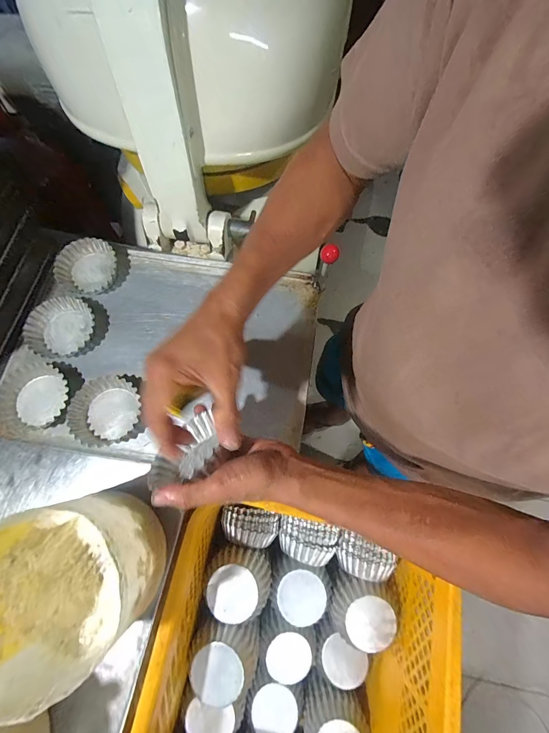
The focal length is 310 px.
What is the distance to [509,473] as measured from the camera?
0.741ft

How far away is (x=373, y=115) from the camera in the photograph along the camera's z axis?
0.809ft

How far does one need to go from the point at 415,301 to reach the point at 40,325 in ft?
1.794

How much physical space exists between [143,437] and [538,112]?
0.494 metres

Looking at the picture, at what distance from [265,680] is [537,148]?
0.773 meters

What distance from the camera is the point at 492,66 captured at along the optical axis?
0.157m

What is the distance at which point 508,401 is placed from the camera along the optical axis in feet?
0.683

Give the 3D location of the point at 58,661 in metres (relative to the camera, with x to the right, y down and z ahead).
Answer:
(-0.224, 0.306, 0.321)

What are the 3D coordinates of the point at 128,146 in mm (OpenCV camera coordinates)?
(-216, -325, 457)

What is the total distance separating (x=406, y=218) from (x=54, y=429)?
0.519 m

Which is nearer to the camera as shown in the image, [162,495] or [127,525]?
[162,495]

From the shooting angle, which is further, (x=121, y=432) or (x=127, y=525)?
(x=121, y=432)

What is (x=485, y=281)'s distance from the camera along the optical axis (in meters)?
0.202

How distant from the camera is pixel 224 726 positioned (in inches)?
19.63

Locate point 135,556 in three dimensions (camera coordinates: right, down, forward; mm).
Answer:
(-142, 194, 316)

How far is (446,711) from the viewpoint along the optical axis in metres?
0.356

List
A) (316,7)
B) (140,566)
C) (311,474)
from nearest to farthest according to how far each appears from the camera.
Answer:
(311,474), (140,566), (316,7)

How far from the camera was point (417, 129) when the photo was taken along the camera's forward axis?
211 mm

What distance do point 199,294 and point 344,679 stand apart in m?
0.688

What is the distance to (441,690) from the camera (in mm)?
368

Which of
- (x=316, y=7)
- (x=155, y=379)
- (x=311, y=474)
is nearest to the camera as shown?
(x=155, y=379)

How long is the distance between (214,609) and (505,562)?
15.62 inches

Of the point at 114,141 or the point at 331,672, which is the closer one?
the point at 114,141
